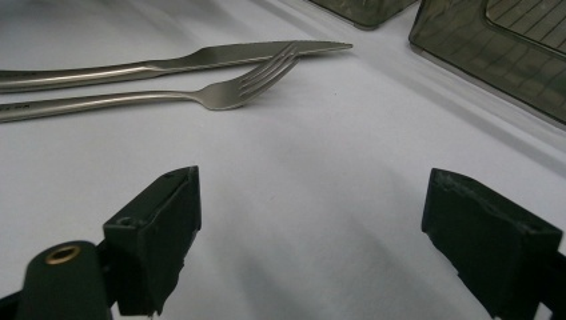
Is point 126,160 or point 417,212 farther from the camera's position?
point 126,160

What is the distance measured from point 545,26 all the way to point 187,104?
236mm

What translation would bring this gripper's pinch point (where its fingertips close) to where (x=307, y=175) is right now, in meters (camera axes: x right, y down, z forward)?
(0.003, 0.001, 0.024)

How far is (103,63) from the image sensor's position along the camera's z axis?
0.190m

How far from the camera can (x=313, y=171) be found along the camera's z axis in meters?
0.137

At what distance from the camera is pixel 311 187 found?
13.3 centimetres

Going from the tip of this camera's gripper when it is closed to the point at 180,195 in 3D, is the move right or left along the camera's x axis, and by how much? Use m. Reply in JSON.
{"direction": "left", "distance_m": 0.035}

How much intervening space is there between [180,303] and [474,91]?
183 mm

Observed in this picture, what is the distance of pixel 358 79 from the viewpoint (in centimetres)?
17.3

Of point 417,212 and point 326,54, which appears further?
point 326,54

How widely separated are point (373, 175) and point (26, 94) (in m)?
0.205

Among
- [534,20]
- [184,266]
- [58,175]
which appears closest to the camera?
[184,266]

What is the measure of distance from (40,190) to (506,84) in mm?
243

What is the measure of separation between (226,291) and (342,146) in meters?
0.084

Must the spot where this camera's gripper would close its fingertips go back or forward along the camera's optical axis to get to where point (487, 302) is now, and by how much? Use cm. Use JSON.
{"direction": "back", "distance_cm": 4.7}

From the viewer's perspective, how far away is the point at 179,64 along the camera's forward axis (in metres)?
0.179

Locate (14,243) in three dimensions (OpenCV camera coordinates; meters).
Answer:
(-0.112, 0.035, 0.121)

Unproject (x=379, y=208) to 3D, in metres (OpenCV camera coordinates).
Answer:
(0.042, 0.021, 0.125)

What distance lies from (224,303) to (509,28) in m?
0.180

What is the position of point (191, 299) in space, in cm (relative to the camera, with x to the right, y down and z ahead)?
(-3.4, 5.2, 10.7)

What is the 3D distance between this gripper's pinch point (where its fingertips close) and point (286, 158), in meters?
0.031

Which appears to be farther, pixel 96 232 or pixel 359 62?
pixel 359 62

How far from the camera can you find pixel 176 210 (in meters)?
0.072

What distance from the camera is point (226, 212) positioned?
127 millimetres

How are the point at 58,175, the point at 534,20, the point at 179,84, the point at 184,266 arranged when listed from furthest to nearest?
the point at 534,20 → the point at 179,84 → the point at 58,175 → the point at 184,266

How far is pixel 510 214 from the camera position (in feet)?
0.200

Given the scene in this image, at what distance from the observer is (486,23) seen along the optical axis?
0.481 ft
